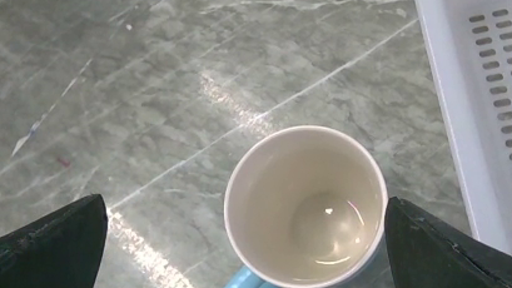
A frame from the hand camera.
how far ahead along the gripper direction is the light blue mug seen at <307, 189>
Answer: 10.2 centimetres
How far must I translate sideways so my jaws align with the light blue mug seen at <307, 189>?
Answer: 3.5 centimetres right
